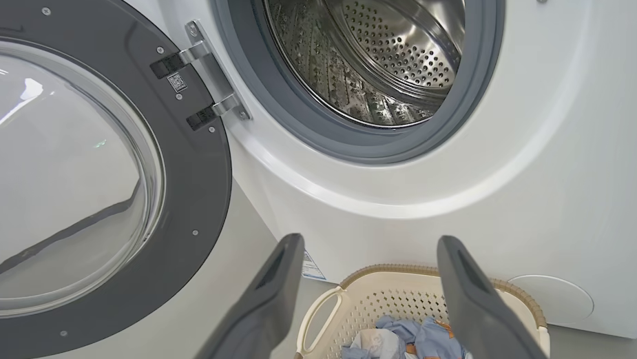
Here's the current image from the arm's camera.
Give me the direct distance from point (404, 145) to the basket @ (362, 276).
Somewhere around 22.1 cm.
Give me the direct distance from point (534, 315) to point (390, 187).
Somewhere around 21.7 cm.
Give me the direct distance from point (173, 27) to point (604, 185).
Somewhere around 50.4 cm.
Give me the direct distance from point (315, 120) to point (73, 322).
Somewhere around 40.4 cm.
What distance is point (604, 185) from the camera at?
Point (604, 185) sits about 26.3 cm away.
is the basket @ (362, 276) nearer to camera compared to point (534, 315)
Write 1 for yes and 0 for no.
0
